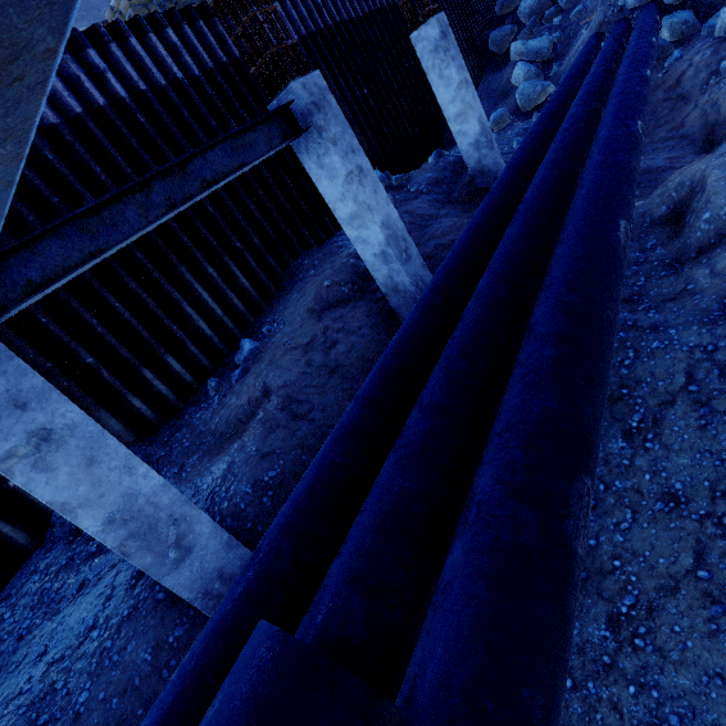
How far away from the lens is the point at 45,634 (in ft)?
16.7

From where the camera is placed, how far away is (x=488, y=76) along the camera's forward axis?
20538 mm

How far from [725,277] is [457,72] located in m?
6.66

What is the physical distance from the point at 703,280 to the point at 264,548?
6.17 metres

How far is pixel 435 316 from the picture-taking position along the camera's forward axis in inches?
184

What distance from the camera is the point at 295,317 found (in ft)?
27.4

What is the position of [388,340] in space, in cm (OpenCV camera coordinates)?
(43, -38, 702)

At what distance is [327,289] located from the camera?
8387mm

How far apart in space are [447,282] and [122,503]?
407 cm

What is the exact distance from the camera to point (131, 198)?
389cm

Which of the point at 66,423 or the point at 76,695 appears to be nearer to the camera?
the point at 66,423

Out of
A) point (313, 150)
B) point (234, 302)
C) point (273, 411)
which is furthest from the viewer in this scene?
point (234, 302)

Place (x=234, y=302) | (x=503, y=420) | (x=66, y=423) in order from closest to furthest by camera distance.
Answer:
(x=503, y=420), (x=66, y=423), (x=234, y=302)

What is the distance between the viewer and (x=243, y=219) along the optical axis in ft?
31.5

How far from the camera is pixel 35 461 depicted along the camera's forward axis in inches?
116

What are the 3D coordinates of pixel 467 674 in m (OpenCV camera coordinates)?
(0.44, 1.32, 1.74)

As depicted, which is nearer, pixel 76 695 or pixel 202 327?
pixel 76 695

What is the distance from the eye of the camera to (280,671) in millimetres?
1474

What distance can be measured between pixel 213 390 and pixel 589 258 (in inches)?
257

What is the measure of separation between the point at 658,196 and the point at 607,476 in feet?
19.3

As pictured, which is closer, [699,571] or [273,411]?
[699,571]

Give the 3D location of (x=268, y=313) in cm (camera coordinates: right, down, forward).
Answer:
(-217, -113, 945)

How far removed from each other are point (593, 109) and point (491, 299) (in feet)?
21.4
